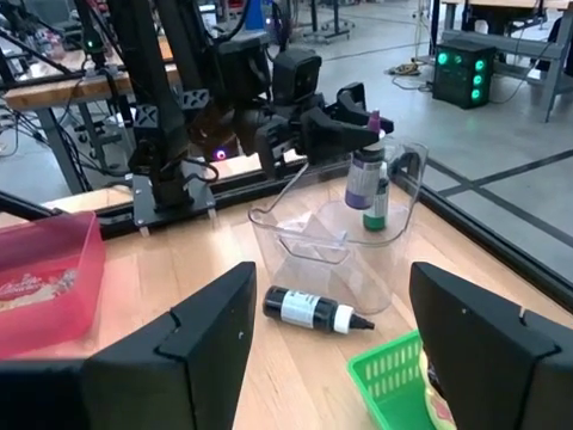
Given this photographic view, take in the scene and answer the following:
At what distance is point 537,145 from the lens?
257.5 cm

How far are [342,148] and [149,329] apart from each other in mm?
365

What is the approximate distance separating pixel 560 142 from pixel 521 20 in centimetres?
116.9

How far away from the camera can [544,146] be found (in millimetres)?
2549

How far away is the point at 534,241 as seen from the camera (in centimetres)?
176.2

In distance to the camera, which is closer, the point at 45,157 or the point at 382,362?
the point at 382,362

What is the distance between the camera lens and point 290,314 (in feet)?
1.341

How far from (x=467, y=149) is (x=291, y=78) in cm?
254.2

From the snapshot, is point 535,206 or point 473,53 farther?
point 473,53

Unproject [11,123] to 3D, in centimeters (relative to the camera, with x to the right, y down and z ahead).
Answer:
(-119.5, -39.7, 171.5)

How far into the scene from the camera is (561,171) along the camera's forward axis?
89.03 inches

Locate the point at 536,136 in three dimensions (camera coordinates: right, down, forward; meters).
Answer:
(1.792, -0.560, 2.681)

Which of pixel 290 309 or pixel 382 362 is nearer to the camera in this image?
pixel 382 362

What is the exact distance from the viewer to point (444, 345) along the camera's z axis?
85 mm

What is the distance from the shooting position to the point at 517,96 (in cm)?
339.3

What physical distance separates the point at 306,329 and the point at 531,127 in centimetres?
311.7

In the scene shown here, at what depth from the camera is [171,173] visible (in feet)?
1.937

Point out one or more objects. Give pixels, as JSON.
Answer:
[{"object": "open clear plastic container", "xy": [333, 240]}]
